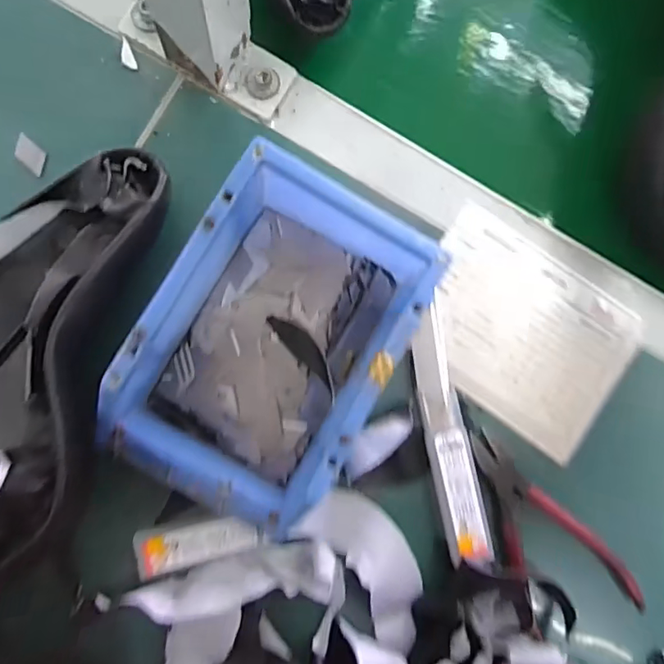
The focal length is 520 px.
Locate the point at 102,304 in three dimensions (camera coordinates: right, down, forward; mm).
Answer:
(-123, -15, 280)

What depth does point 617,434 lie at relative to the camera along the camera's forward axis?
1.180 ft

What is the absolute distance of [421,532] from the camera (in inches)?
13.03

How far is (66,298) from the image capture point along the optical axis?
0.261 metres

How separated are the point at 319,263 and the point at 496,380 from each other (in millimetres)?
137

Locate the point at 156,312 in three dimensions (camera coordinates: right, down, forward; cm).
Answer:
(-8.3, -0.9, 24.8)

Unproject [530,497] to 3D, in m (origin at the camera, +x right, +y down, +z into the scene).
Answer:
(0.125, 0.104, 0.330)

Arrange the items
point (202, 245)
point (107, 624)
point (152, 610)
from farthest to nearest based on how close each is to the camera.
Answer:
1. point (107, 624)
2. point (152, 610)
3. point (202, 245)

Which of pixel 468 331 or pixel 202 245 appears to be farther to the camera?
pixel 468 331

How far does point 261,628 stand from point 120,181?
0.883ft

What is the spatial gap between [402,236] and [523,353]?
0.444ft

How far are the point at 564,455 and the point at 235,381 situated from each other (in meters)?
0.218

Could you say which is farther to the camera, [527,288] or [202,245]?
[527,288]

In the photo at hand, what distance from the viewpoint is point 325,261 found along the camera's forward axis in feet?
1.059

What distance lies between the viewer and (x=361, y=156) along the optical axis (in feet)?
1.126

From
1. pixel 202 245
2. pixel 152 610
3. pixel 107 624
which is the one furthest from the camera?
pixel 107 624

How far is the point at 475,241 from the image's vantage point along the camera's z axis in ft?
1.127

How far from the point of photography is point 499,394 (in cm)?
34.0

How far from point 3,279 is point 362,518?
0.241 meters

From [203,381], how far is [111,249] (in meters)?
0.091

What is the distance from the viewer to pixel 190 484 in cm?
28.5

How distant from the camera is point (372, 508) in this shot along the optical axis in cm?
32.6

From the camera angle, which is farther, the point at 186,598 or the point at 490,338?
the point at 490,338
